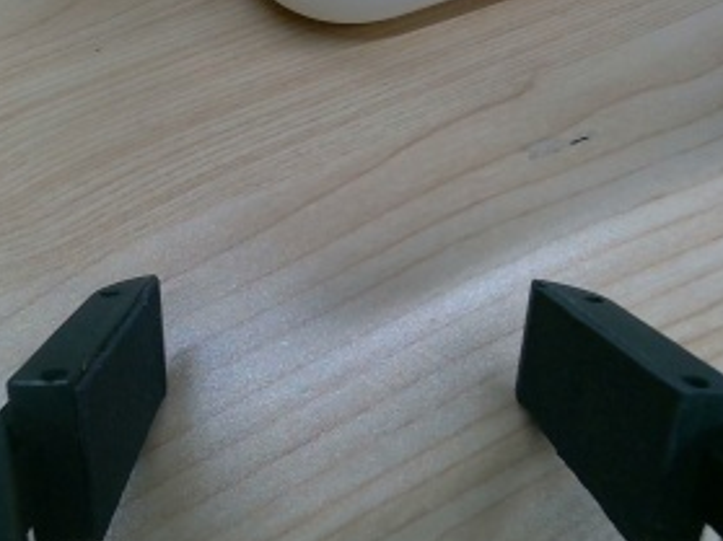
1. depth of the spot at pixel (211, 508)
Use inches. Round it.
4 inches.
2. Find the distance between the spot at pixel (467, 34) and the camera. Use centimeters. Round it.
16 centimeters.
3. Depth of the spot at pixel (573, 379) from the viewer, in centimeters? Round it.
8 centimeters.
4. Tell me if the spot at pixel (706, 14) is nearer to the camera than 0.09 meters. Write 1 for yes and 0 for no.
0
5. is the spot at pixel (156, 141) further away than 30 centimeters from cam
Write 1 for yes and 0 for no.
0
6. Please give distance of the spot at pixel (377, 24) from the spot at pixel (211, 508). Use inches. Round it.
5 inches.
